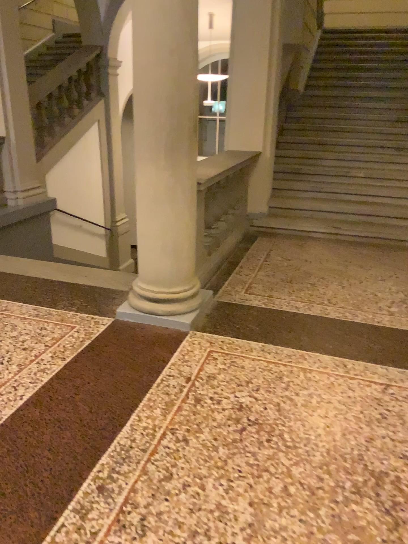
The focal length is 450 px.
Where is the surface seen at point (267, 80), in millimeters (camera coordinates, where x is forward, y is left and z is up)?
(4684, -673, 1929)

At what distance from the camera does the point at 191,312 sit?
9.61 feet

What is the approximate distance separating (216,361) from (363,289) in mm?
1614

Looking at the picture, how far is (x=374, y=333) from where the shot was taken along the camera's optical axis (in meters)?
2.89

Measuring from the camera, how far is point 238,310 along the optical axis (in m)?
3.16

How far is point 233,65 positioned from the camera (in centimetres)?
465

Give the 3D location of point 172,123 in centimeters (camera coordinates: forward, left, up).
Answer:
(258, 18, 82)

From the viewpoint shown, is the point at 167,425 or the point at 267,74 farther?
the point at 267,74

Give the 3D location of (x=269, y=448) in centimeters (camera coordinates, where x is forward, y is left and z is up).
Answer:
(191, -28, -78)

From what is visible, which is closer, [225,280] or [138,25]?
[138,25]

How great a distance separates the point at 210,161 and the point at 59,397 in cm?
223

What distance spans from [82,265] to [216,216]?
1.23 metres

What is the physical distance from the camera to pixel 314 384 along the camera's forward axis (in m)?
2.35

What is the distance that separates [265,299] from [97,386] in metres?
1.49

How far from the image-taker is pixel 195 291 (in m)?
2.97

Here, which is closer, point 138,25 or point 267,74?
point 138,25

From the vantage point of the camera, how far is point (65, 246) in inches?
149

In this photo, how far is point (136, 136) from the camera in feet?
8.59

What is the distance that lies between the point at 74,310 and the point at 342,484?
204 cm

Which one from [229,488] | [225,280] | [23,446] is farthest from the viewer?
[225,280]

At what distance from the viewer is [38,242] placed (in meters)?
4.22

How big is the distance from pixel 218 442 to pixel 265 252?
8.68ft

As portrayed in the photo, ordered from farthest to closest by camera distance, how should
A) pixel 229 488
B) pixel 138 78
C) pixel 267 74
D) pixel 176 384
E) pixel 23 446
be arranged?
pixel 267 74, pixel 138 78, pixel 176 384, pixel 23 446, pixel 229 488
